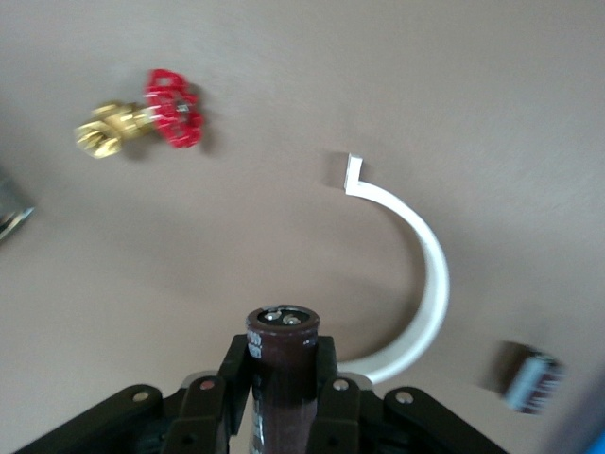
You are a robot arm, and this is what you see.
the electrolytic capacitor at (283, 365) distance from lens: 5 in
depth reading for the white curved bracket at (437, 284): 11 in
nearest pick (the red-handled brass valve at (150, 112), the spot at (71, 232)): the red-handled brass valve at (150, 112)
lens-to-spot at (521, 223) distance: 11 in
